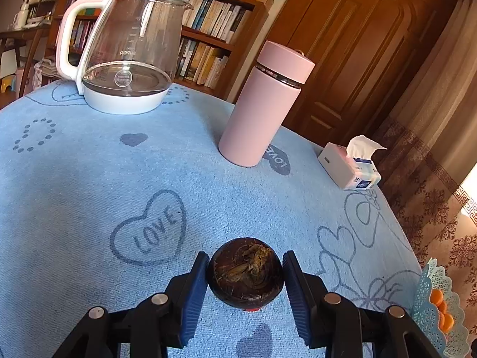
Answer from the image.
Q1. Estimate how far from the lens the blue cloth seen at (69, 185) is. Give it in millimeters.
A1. 148 millimeters

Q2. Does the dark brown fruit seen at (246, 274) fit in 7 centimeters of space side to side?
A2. yes

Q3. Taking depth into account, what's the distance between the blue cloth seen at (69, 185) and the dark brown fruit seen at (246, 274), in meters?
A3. 0.169 meters

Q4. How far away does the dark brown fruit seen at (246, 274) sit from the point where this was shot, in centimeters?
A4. 10.7 centimeters

